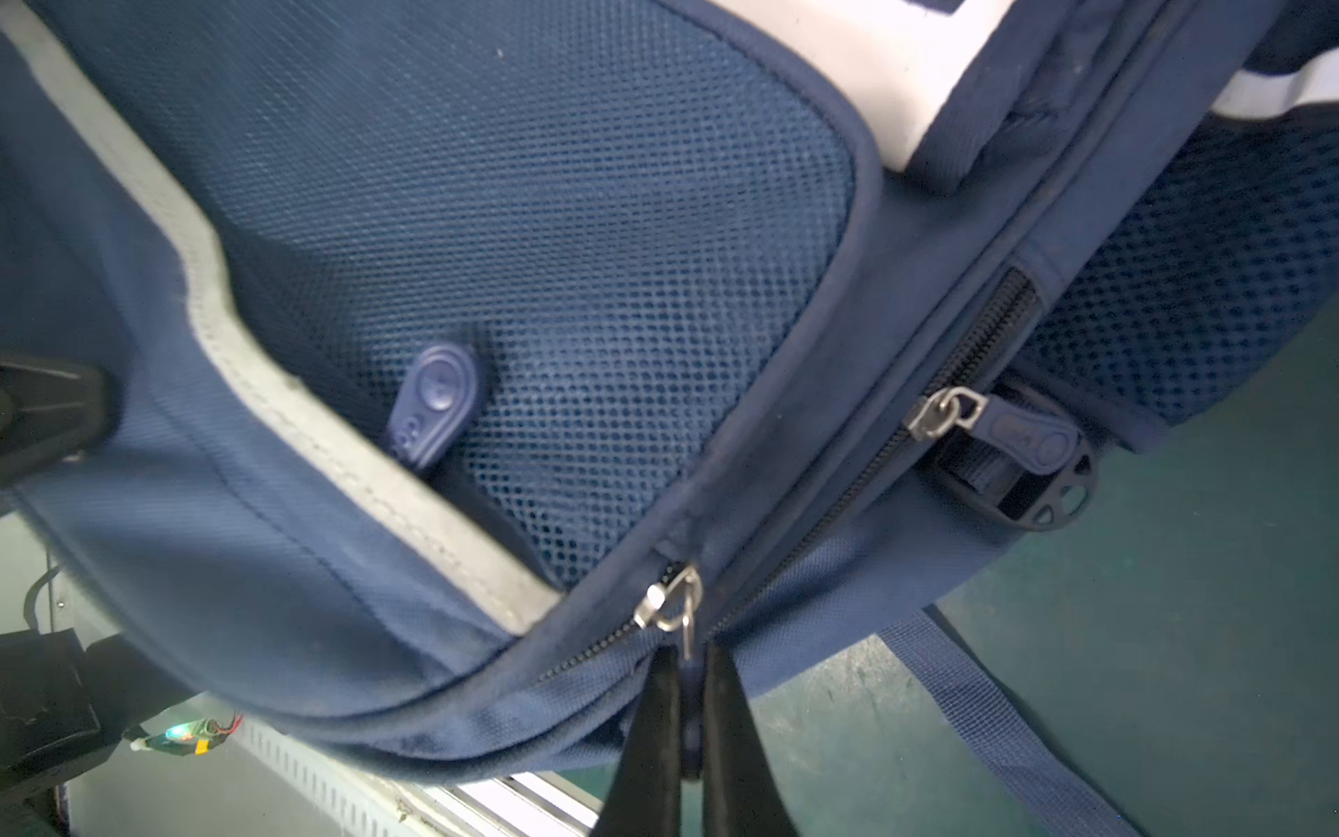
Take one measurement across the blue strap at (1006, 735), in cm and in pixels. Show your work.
Real size ≈ 2.3 cm
Edges: (981, 760), (1023, 720)
Size in pixels = √((1023 − 981)² + (760 − 720)²) = 58 px
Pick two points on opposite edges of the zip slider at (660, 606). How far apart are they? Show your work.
Real size ≈ 1.0 cm
Edges: (639, 603), (695, 613)
Size in pixels = √((695 − 639)² + (613 − 603)²) = 57 px
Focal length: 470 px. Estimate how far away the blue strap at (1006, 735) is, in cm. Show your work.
Depth = focal length × real size / size in pixels = 470 × 2.3 / 58 = 18.6 cm
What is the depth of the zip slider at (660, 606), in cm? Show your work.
Depth = focal length × real size / size in pixels = 470 × 1.0 / 57 = 8.2 cm
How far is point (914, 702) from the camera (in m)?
0.196
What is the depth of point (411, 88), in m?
0.099
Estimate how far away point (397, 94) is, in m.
0.100
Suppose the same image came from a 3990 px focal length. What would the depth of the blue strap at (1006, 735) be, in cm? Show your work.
Depth = focal length × real size / size in pixels = 3990 × 2.3 / 58 = 158.2 cm
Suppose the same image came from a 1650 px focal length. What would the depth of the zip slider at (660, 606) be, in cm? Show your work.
Depth = focal length × real size / size in pixels = 1650 × 1.0 / 57 = 28.9 cm
